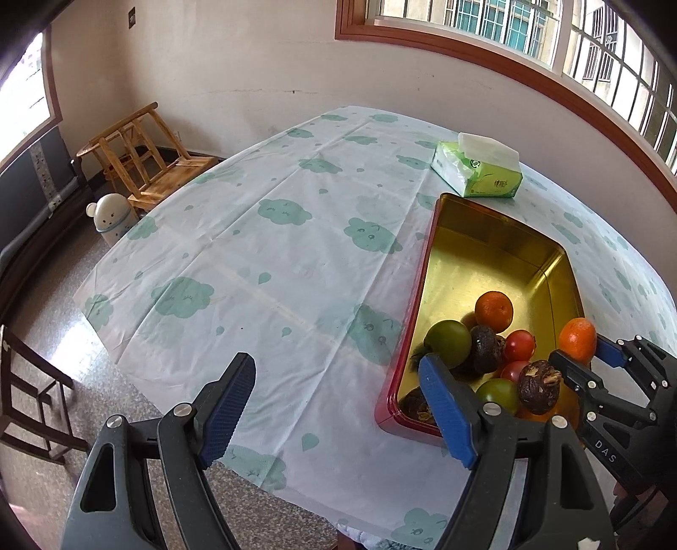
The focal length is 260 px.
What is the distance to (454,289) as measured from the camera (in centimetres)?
23.6

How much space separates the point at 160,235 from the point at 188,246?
56mm

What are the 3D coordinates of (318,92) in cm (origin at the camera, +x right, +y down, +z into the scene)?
(-7.3, -77.5, 82.4)

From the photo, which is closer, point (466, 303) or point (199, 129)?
point (466, 303)

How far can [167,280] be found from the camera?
22.5 cm

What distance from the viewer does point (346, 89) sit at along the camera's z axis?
30.30 inches

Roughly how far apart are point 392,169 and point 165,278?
349 millimetres

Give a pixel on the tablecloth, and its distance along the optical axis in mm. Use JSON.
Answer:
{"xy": [254, 262], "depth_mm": 244}

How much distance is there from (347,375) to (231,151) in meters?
1.535

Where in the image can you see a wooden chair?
[144,152]

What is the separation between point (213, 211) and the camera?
291mm

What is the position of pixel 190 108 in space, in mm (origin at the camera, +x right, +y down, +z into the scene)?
(-930, -1134, 1169)

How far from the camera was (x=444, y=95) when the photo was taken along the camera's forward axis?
24.48 inches

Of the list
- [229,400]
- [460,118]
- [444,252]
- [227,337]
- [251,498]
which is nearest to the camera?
[229,400]

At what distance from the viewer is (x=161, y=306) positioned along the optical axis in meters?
0.207

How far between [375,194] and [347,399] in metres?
0.254

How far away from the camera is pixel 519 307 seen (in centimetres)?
22.7

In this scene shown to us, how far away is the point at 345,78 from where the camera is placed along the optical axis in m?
0.735

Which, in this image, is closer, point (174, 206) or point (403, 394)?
point (403, 394)
